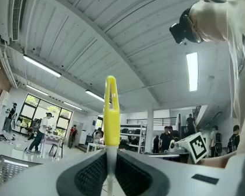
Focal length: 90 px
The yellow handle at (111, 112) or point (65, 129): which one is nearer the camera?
The yellow handle at (111, 112).
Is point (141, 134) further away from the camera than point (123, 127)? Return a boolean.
False
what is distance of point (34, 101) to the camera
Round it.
4.1 m.
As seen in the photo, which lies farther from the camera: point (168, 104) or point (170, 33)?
Point (168, 104).
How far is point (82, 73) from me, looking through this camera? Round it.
2.7 m.
